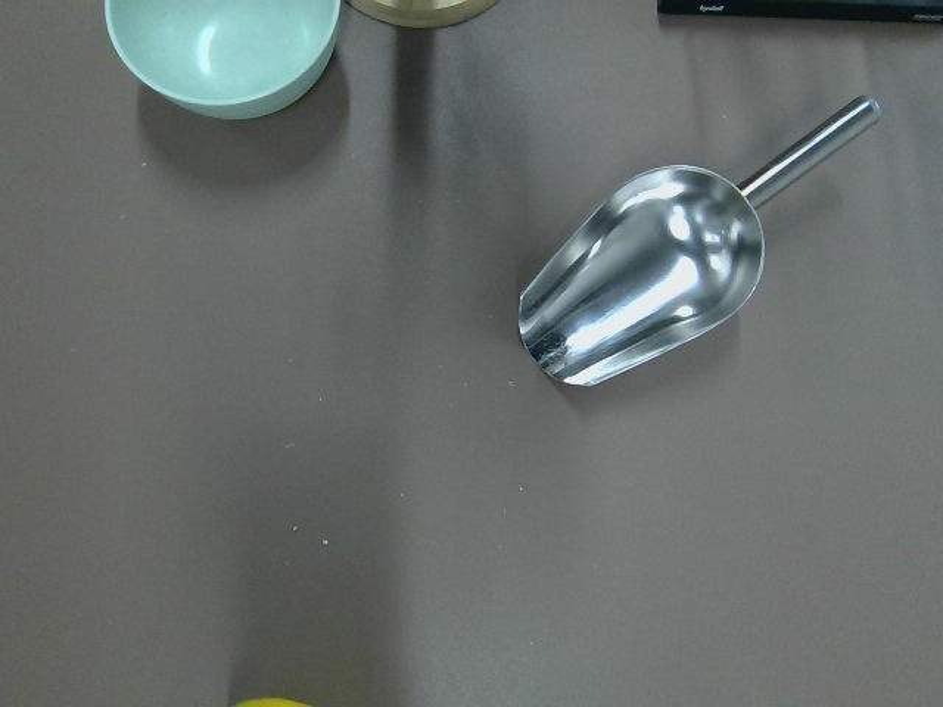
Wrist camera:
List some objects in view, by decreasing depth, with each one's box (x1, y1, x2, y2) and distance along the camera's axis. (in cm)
1. light green bowl: [105, 0, 342, 118], 43.2 cm
2. metal scoop: [519, 97, 881, 386], 39.8 cm

